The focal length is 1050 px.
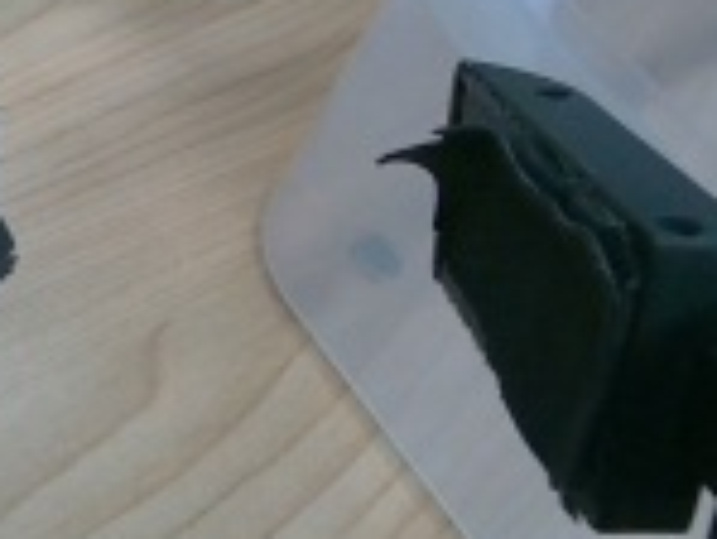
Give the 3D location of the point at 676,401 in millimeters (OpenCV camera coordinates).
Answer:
(24, 10, 90)

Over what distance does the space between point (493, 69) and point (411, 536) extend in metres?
0.129

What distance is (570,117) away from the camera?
102 mm

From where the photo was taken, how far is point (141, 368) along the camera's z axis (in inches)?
8.40

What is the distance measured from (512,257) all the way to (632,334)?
0.060 feet

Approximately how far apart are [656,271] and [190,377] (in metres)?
0.146

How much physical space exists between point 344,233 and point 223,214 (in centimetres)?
3.7

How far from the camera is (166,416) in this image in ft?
0.691

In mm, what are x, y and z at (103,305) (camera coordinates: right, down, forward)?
(-54, 8, 216)

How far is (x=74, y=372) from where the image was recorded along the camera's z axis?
0.207 m

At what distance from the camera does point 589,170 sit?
0.093 meters

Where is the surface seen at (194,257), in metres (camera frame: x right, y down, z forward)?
(-0.037, -0.003, 0.231)

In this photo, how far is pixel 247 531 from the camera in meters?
0.206

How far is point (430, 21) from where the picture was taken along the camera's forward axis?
172mm

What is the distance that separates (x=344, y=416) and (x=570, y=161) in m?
0.140

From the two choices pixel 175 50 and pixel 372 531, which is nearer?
pixel 372 531

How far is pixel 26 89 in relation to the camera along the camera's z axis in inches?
9.24

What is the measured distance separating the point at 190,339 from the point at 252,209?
3.8cm

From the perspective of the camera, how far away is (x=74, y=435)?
20.1 cm
